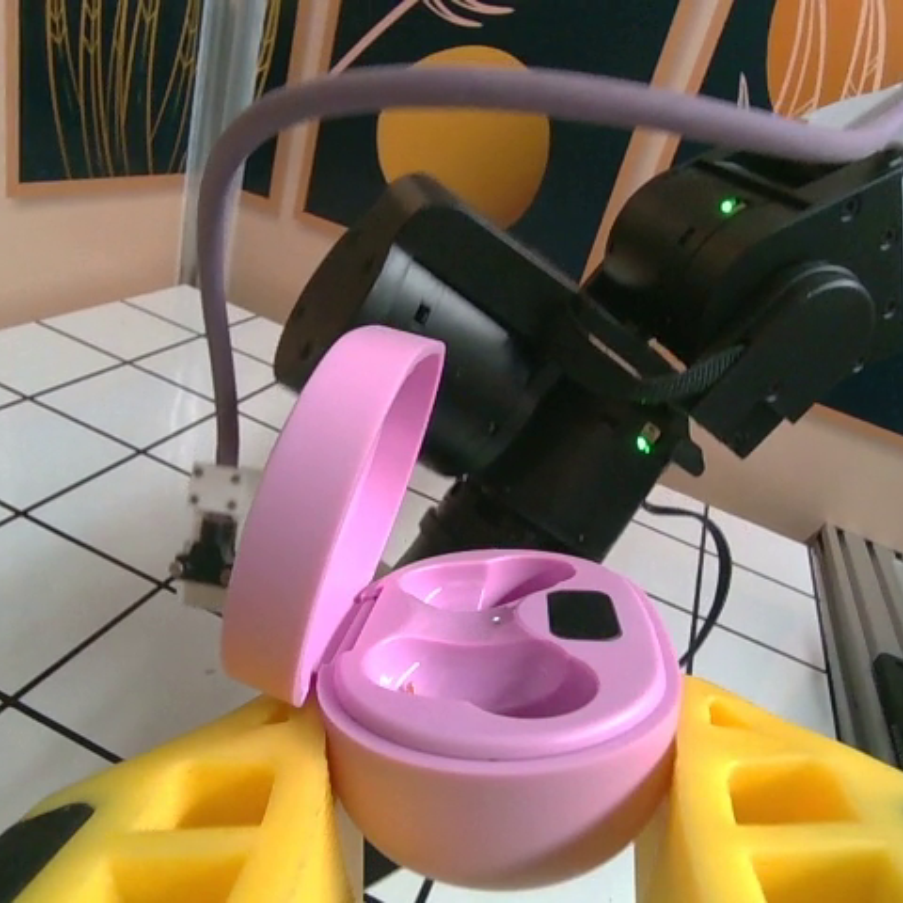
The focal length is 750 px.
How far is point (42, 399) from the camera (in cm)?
53.8
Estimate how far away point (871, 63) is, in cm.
60.3
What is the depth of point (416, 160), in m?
0.74
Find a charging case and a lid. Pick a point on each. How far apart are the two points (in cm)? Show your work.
Charging case: at (495, 687), depth ≈ 8.2 cm
Lid: at (345, 452), depth ≈ 6.5 cm
Gap in the image plane ≈ 2.9 cm
Depth gap = 8.2 - 6.5 = 1.7 cm
Straight-line distance = √(gap in the image plane² + depth gap²) = √(2.9² + 1.7²) = 3.4 cm
